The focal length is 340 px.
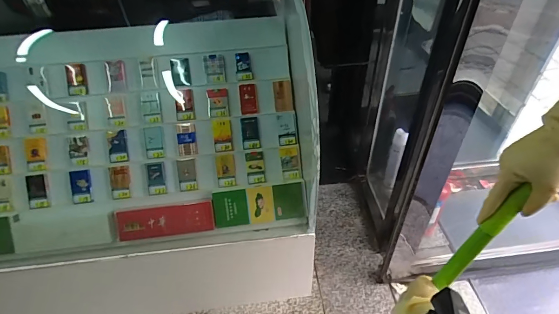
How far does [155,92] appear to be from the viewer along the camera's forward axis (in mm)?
1091

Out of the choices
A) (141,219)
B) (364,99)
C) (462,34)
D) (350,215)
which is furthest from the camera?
(364,99)

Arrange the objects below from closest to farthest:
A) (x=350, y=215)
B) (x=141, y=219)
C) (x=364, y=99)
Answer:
(x=141, y=219), (x=350, y=215), (x=364, y=99)

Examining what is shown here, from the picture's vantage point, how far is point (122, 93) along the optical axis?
109.1 cm

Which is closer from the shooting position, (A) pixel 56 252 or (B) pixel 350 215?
(A) pixel 56 252

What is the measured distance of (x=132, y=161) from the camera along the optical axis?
3.460 ft

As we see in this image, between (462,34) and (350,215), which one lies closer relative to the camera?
(462,34)

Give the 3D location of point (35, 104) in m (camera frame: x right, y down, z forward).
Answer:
(-0.759, -0.163, 1.060)

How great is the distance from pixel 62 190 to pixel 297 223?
2.407 ft

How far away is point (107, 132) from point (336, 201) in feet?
3.669

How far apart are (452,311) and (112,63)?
1.114 metres

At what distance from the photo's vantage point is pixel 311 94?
2.807 feet

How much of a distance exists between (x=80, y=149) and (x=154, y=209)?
11.88 inches

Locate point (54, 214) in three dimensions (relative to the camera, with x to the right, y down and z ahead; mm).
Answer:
(-680, 175, 1029)

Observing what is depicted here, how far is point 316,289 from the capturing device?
4.515 ft

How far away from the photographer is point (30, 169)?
104.0 centimetres

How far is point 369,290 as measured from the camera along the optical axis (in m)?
1.369

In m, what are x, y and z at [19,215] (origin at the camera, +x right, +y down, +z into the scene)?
(-0.778, 0.174, 1.019)

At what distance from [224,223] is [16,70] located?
2.653ft

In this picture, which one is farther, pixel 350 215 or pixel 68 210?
pixel 350 215

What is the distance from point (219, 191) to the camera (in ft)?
3.456

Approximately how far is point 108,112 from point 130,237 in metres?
0.402

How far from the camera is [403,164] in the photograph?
1337 mm
